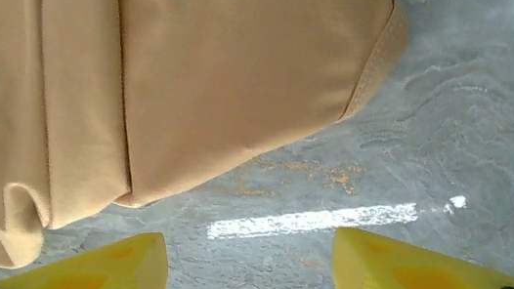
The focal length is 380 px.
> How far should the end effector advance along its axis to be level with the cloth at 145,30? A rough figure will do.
9 cm.
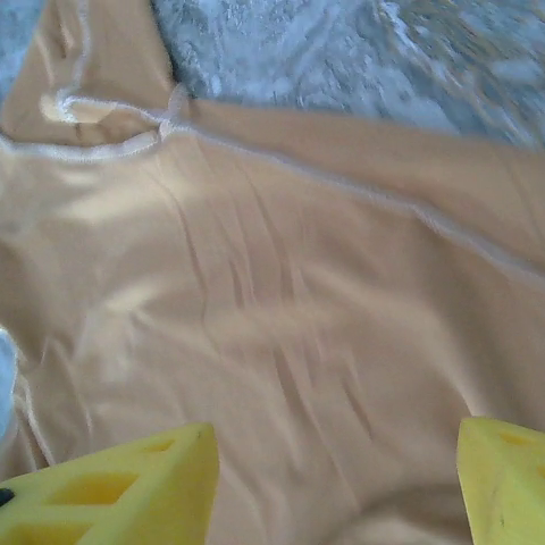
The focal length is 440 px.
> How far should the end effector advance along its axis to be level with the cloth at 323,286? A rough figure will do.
11 cm.
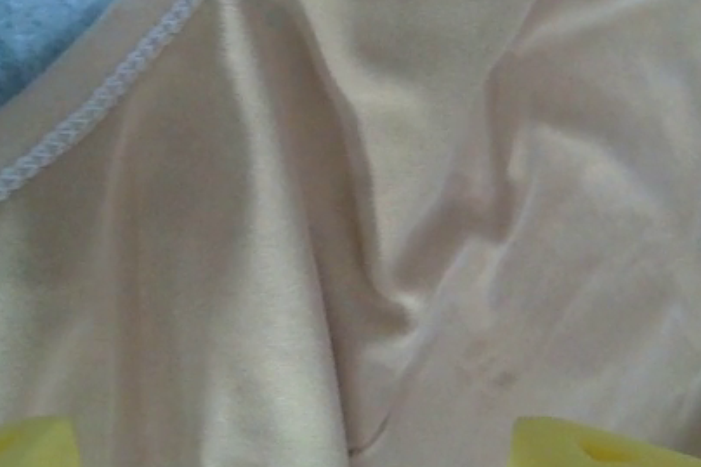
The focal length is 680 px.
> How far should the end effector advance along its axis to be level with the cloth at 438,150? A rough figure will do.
8 cm.
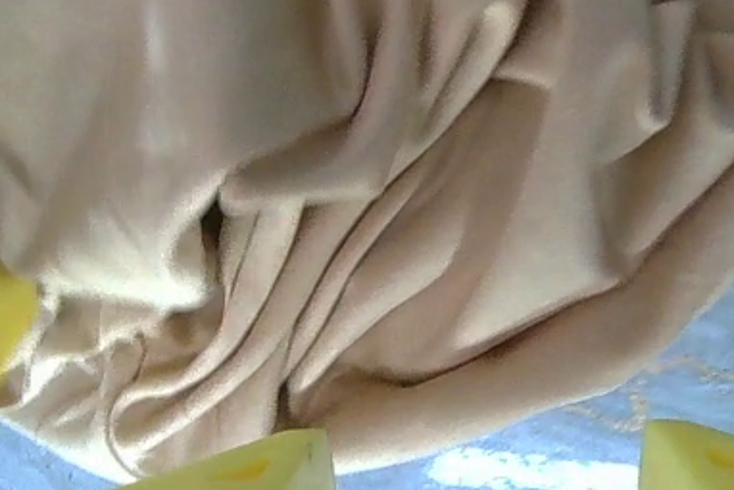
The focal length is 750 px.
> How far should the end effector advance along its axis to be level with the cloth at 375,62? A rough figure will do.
6 cm.
